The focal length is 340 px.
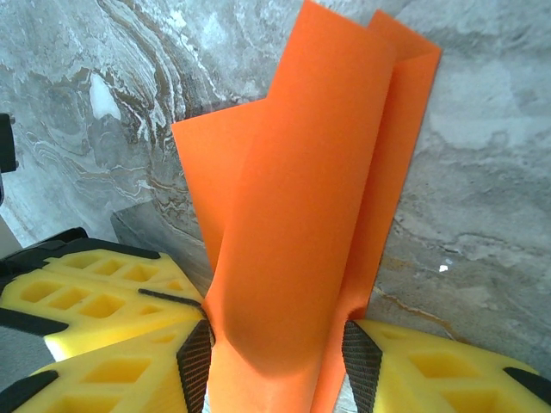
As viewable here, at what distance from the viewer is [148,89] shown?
112 mm

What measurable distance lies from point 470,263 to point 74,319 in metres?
0.100

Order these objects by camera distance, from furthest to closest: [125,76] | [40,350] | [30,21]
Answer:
[30,21]
[125,76]
[40,350]

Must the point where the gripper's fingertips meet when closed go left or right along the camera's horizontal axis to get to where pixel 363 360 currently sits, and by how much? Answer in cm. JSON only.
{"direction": "right", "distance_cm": 2.0}

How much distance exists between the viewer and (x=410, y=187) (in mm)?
69

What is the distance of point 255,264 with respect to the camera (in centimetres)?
7.8

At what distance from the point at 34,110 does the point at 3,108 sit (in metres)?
0.051

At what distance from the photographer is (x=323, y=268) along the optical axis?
0.074 m

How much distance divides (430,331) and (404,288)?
0.039ft

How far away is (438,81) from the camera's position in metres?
0.060

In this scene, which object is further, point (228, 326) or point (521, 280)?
point (228, 326)

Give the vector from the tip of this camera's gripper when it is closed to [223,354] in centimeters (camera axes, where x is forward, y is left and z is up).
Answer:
(0.7, 1.7, -0.9)

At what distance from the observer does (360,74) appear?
0.197 feet

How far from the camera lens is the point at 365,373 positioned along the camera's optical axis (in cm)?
8.1

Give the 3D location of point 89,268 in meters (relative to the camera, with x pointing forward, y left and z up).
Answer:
(0.118, 0.066, -0.022)

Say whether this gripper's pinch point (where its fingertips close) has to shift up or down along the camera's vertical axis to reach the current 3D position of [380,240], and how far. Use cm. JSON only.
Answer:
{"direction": "up", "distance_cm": 2.8}

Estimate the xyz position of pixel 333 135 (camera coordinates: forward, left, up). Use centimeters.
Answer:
(6.4, -1.1, 1.4)

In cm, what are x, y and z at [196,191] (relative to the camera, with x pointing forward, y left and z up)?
(11.0, 2.6, 0.5)

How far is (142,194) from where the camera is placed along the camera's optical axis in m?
0.137

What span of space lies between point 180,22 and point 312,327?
89mm

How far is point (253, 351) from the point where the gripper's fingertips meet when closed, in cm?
0.9

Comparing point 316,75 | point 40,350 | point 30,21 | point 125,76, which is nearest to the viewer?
point 316,75

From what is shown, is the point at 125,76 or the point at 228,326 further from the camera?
the point at 125,76

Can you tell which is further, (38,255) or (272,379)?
(38,255)

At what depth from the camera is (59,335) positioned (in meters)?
0.086

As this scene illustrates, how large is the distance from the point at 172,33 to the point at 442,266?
0.094 metres
